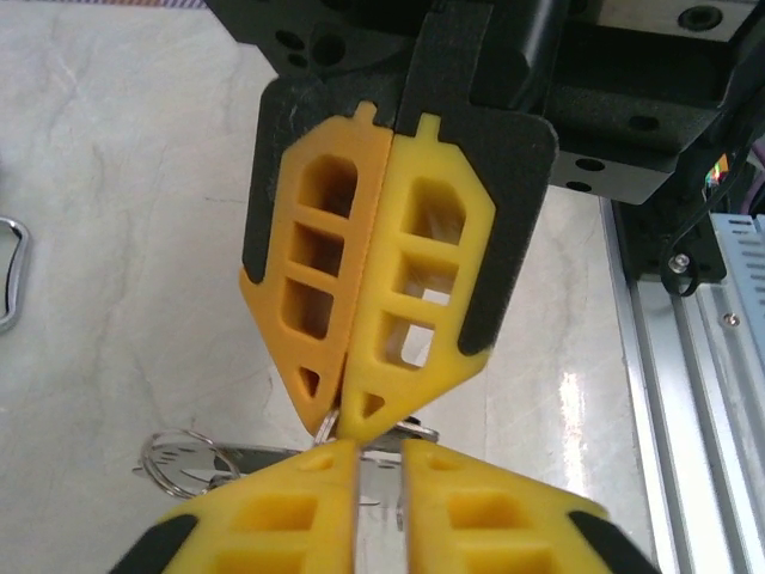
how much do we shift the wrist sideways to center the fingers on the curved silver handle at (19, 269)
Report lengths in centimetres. left by 27.4
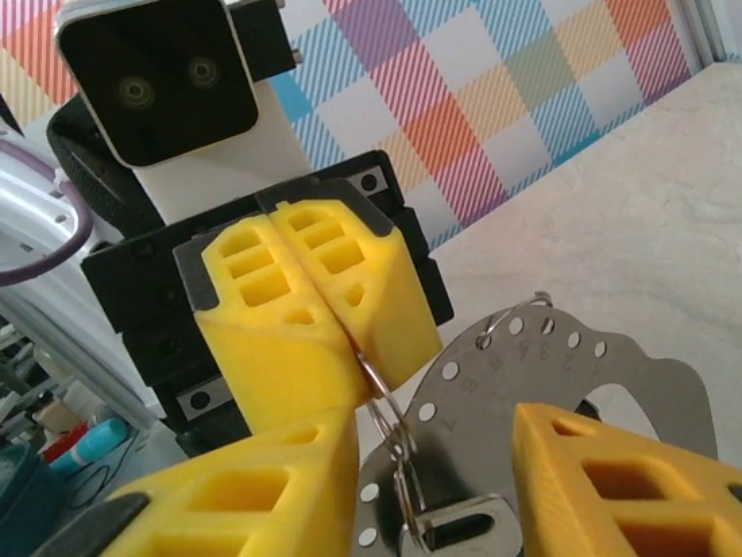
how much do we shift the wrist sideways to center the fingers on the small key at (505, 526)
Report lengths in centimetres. right by 1.5
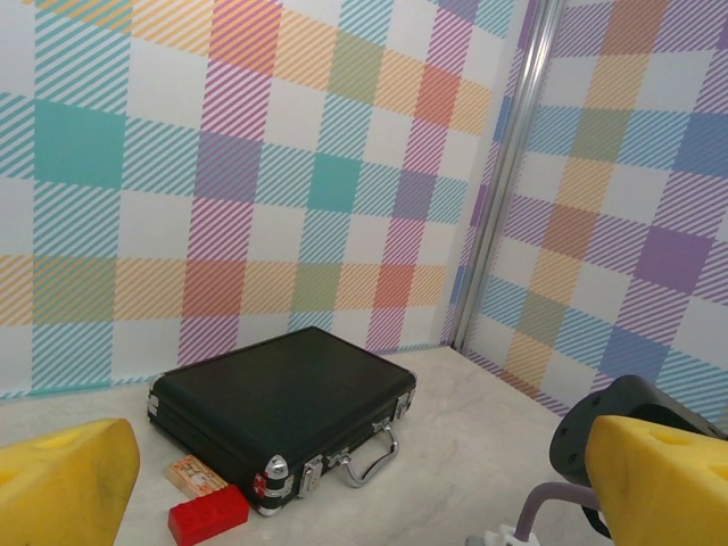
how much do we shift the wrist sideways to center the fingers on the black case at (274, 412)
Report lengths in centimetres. left by 9.0
